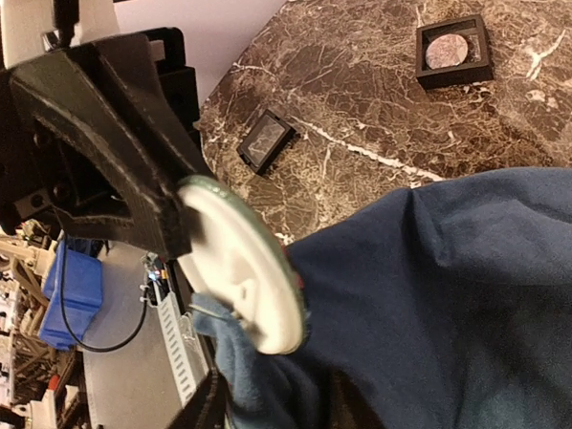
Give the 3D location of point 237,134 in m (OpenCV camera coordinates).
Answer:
(-0.069, -0.116, 0.458)

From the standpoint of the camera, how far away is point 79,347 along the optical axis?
645 millimetres

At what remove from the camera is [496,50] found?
22.7cm

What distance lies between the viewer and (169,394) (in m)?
0.36

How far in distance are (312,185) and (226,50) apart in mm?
381

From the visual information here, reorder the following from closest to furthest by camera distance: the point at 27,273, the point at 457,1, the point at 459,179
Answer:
the point at 459,179 < the point at 457,1 < the point at 27,273

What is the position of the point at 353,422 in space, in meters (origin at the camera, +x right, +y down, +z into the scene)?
(0.016, 0.048, 0.064)

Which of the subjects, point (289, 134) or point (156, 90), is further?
point (289, 134)

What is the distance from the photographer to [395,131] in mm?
279

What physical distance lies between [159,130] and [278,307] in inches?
1.79

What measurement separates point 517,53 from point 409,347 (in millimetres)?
259

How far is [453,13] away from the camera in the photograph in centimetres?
26.9

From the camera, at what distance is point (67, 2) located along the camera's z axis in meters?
0.08

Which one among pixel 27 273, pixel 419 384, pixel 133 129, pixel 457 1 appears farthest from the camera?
pixel 27 273

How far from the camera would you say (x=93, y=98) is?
0.07 metres

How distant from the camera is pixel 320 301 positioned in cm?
11.9

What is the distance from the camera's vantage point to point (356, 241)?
0.14 metres

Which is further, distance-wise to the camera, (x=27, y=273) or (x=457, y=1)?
(x=27, y=273)

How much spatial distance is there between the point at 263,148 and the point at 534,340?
33.9cm

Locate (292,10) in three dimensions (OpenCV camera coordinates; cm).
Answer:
(1.3, -35.5, 49.4)

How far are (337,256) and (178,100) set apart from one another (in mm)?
96

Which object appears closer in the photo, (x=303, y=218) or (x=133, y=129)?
(x=133, y=129)

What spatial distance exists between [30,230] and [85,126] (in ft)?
4.28
